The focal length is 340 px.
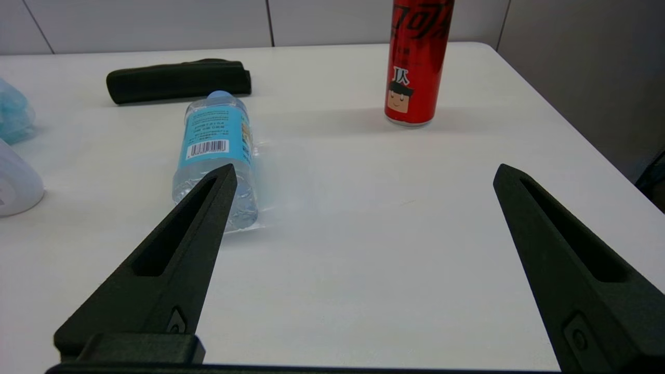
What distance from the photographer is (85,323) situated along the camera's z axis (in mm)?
66

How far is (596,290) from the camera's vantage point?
7.4cm

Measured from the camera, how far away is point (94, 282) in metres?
0.262

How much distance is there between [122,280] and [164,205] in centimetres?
26.6

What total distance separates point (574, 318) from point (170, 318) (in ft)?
0.328

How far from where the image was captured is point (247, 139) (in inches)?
12.88

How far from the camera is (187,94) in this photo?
47.5cm

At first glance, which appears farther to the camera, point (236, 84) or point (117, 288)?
point (236, 84)

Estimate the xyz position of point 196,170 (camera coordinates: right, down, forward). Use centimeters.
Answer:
(-8.8, -2.3, 27.9)

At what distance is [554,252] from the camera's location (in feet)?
0.292

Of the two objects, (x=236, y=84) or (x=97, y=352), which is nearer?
(x=97, y=352)

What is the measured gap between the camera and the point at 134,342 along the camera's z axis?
0.062 meters

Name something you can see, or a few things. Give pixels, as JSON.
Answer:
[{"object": "case", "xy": [178, 80]}]

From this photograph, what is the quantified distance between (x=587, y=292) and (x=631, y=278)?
1.2 cm

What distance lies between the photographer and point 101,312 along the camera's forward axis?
0.069 m

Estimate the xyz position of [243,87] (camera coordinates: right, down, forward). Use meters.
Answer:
(-0.081, -0.155, 0.466)

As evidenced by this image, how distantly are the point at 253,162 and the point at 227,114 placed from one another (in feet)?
0.189
